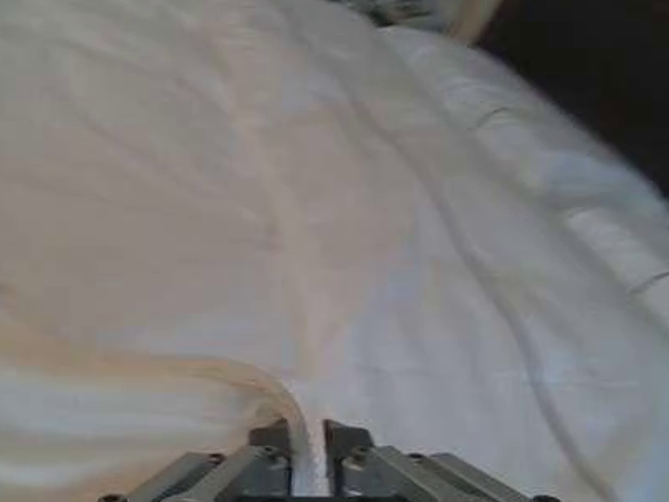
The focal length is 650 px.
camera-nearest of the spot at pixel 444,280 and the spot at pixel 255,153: the spot at pixel 444,280
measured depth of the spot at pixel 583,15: 1748 mm
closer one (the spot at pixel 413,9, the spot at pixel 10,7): the spot at pixel 10,7
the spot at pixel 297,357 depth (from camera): 464 mm
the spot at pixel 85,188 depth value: 510 mm
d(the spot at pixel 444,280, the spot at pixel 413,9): 1723 mm
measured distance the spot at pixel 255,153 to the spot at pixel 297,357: 308 mm
